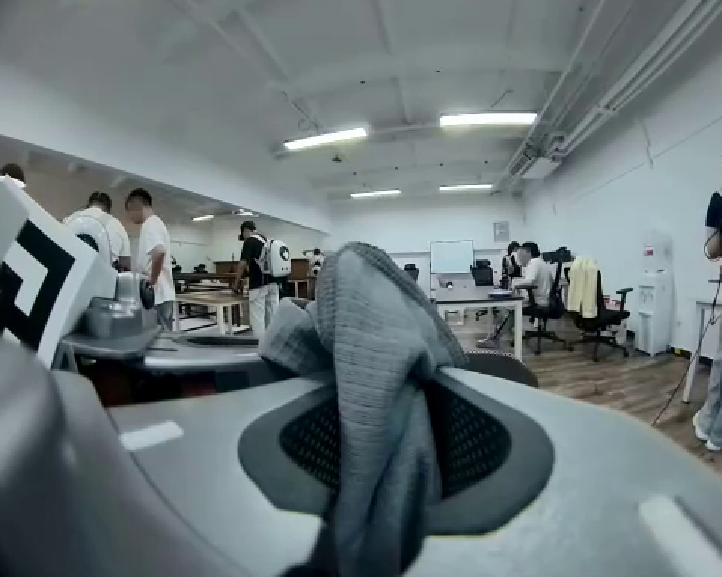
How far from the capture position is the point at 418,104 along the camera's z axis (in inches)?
104.51

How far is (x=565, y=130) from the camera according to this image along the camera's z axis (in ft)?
6.675

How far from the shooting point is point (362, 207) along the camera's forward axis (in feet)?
19.156

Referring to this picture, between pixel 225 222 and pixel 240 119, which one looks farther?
pixel 225 222

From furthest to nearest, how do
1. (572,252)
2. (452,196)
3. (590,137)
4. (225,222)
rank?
(225,222), (452,196), (572,252), (590,137)

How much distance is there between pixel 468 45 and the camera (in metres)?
1.501

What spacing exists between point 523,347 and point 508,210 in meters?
4.075

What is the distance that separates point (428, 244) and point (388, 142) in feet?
9.209

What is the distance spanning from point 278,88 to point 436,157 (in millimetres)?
3426

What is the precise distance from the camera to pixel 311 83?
2347 millimetres

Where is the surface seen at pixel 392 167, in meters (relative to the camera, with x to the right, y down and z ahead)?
(0.653, -2.722, 4.648)

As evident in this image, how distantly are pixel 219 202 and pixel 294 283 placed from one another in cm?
376.7

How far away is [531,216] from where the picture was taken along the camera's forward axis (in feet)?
14.339

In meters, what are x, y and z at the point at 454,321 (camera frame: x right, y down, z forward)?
(1.583, 0.605, 3.706)

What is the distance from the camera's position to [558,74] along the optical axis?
4.661 feet

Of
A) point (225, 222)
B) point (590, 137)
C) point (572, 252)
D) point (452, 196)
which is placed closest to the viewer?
point (590, 137)

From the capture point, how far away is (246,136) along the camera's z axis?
331.3cm

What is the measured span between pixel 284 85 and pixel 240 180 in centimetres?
168.0

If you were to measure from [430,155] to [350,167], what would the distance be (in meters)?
1.829

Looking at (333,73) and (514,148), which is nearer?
(333,73)

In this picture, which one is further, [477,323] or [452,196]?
[452,196]

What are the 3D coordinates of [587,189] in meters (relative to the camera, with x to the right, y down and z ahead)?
(3.415, -1.434, 2.202)

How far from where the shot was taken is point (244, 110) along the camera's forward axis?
2.790 meters
